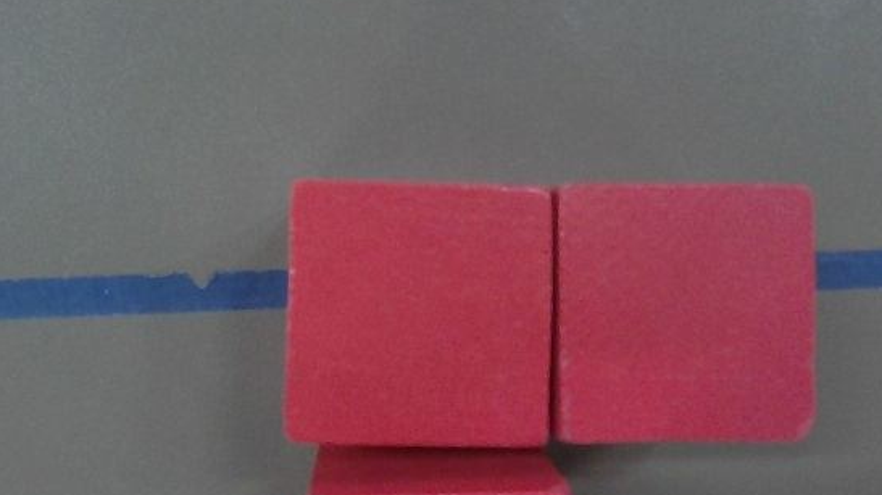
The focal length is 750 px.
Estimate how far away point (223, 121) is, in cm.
19.2
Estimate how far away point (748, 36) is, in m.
0.199
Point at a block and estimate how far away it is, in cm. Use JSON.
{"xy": [686, 303], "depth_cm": 14.5}
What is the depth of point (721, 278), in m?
0.145
